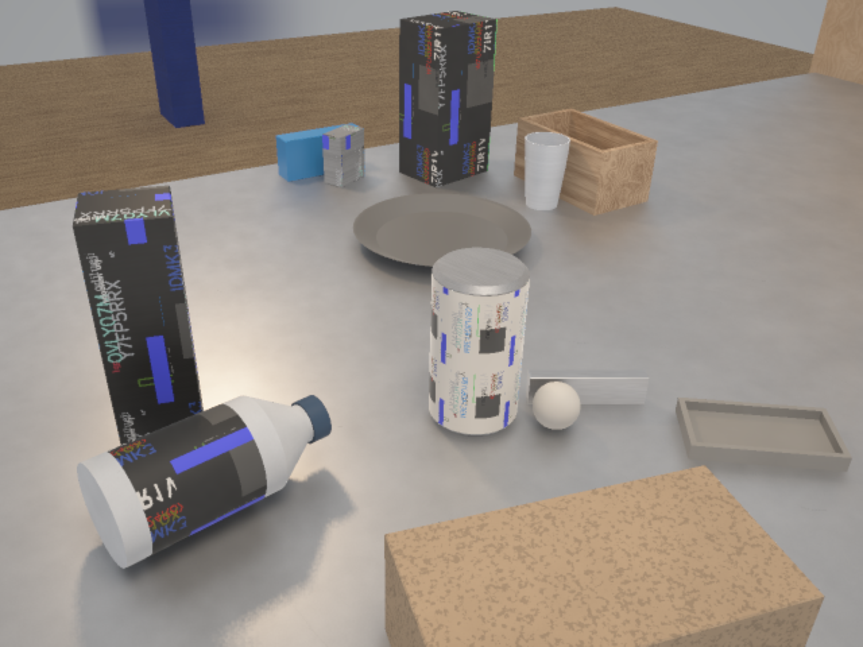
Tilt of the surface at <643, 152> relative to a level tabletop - 90°
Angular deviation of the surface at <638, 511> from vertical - 90°
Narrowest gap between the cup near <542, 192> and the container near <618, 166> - 6mm
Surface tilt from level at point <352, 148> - 90°
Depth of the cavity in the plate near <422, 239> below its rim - 12mm
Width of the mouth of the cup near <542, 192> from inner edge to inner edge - 48mm
